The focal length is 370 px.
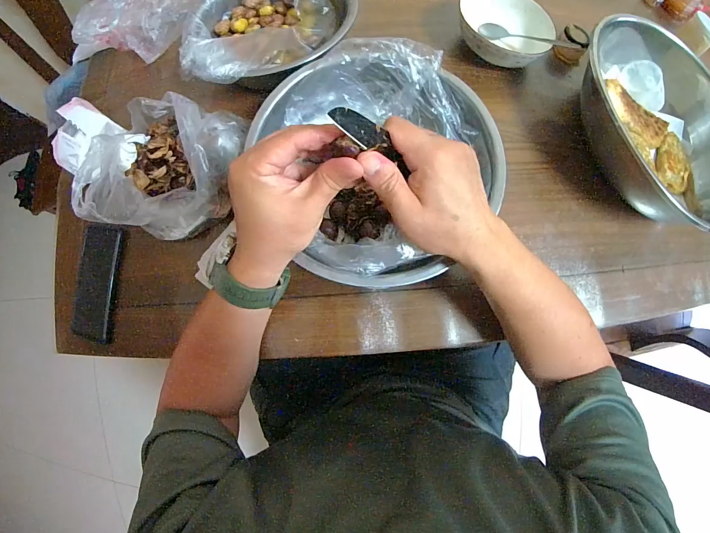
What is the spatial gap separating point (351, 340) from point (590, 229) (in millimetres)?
340

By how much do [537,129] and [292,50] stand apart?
0.35 meters

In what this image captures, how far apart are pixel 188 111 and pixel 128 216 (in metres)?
0.13

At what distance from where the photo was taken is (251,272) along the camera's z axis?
11.47 inches

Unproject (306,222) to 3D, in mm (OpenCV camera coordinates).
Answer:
(-34, -31, 257)

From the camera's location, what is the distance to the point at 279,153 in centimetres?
24.6

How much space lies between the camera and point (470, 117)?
375 millimetres

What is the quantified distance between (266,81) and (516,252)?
374mm

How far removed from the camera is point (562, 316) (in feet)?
1.01

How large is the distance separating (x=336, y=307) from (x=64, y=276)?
16.67 inches

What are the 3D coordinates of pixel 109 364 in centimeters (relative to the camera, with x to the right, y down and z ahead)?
(-103.9, 41.4, 129.0)

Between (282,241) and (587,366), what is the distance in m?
0.32

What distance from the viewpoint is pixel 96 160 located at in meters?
0.33

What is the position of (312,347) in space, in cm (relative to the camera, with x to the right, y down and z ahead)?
(-4.9, 9.3, 42.0)

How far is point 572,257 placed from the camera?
16.32 inches

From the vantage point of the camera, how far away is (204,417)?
1.112 ft

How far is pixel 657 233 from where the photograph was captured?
422 mm

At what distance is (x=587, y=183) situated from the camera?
1.395ft
